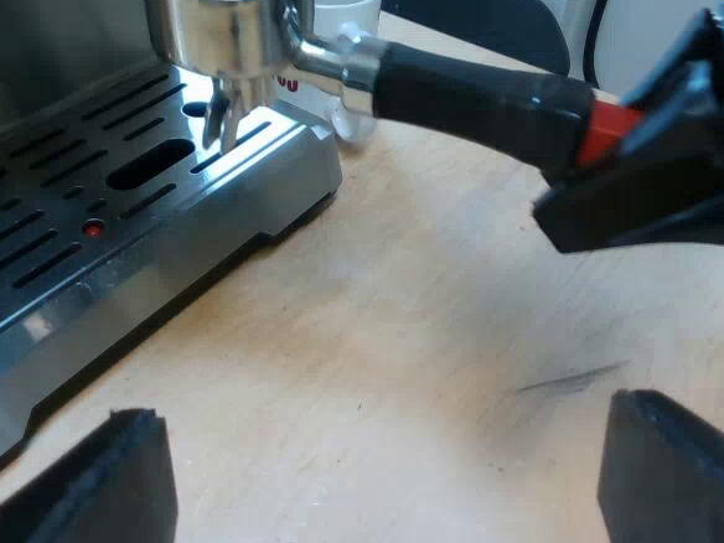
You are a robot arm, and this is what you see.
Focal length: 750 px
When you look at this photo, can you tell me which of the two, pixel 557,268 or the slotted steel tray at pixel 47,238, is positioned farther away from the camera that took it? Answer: pixel 557,268
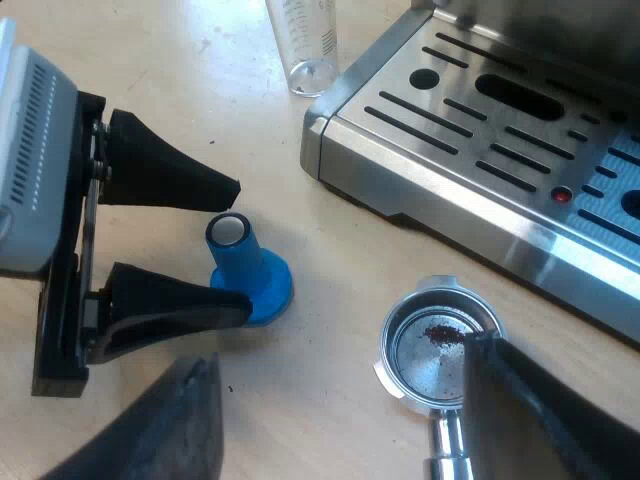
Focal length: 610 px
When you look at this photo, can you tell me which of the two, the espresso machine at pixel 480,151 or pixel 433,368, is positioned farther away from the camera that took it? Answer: the espresso machine at pixel 480,151
